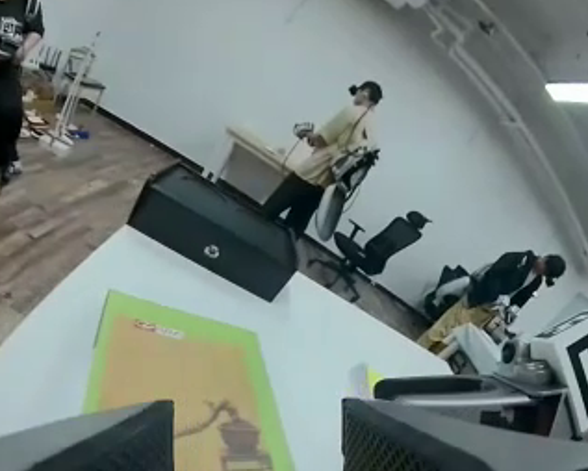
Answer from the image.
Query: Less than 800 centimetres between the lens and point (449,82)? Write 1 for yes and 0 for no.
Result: 1
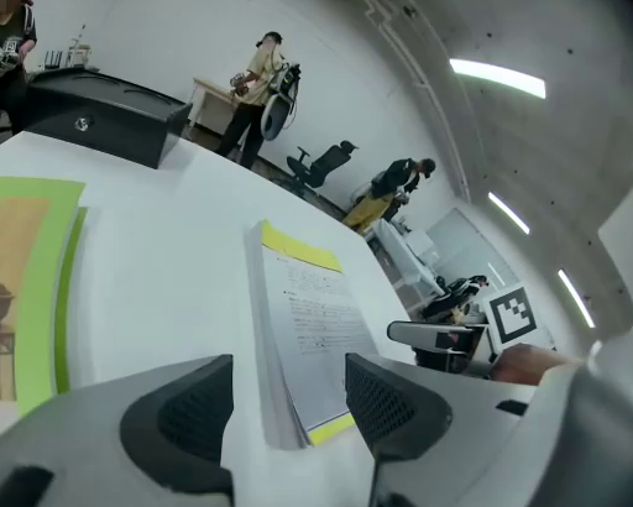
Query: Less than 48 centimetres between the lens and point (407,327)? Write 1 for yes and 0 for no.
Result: 1
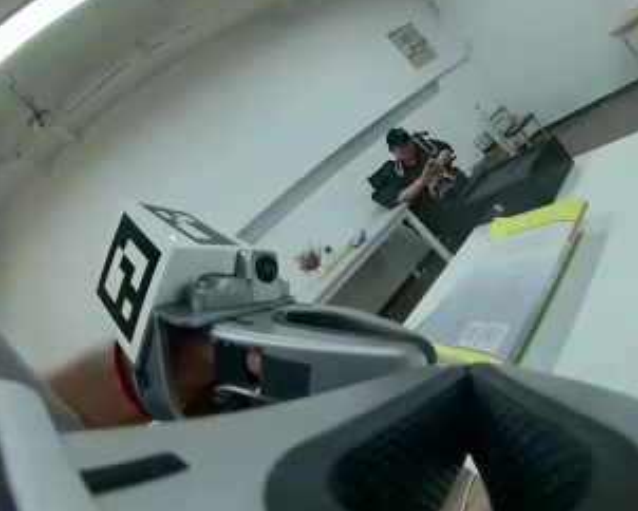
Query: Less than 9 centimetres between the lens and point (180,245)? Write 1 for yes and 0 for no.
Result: 0
